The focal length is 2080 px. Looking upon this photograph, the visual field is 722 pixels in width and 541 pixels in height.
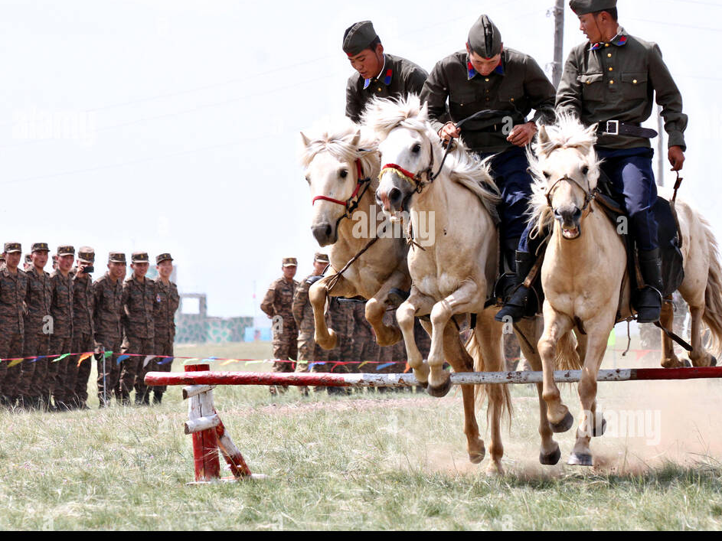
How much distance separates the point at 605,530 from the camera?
1110 centimetres

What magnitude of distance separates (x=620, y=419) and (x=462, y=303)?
730cm

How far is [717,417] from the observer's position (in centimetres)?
2331

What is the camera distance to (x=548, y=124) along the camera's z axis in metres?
16.2

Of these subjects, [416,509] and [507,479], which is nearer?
[416,509]

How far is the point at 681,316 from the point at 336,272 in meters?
32.7

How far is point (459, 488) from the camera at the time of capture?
14.1 m

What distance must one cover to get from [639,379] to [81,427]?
9536mm

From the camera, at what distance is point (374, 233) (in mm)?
15968

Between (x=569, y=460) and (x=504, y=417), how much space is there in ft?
9.57

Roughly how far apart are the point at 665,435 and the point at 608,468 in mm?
3885

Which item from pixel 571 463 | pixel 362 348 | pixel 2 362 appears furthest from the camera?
pixel 362 348

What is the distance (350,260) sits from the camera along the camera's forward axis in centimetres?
1605

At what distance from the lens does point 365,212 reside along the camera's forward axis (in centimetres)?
1594

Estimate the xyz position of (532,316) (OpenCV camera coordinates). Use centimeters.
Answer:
(133, 36, 1608)

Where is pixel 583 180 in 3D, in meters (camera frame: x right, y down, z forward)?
(1.46, -0.59, 13.66)

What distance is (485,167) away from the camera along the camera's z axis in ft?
52.6

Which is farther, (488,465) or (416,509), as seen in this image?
(488,465)

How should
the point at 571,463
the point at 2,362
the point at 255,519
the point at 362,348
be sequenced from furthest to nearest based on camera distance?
the point at 362,348 > the point at 2,362 > the point at 571,463 > the point at 255,519

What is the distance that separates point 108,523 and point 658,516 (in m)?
3.20

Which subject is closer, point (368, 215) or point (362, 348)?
point (368, 215)

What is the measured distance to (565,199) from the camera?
13284 mm

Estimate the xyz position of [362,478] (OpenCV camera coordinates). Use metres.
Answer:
(0.01, 1.48, 14.80)
